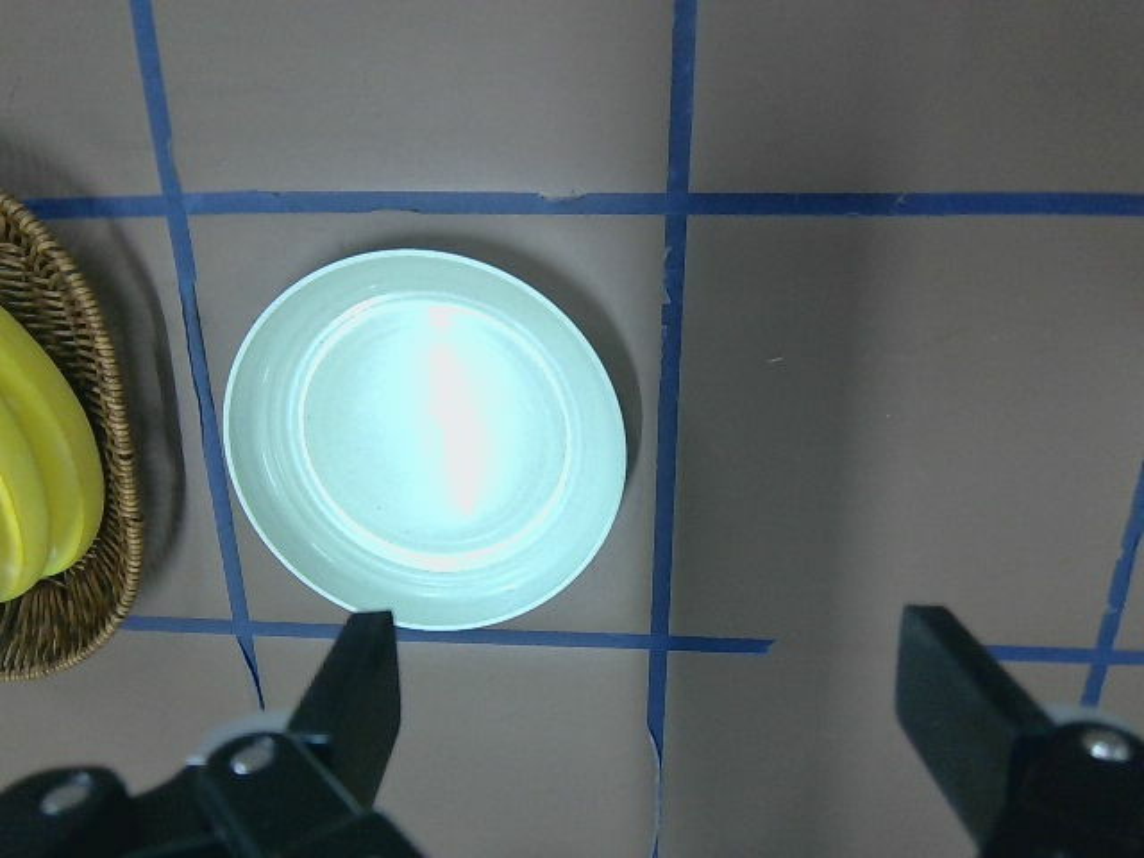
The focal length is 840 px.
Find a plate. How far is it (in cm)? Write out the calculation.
Pixel: (426, 456)
Edges: (224, 439), (622, 439)
Size in pixels = 622 - 224 = 398 px
Actual size ~ 19.5 cm
Depth = focal length * actual size / size in pixels = 840 * 19.5 / 398 = 41.2 cm
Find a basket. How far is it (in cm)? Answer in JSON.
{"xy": [65, 617], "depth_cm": 45.5}
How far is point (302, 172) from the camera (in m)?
0.387
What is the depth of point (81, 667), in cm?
49.5
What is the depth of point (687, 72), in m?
0.362
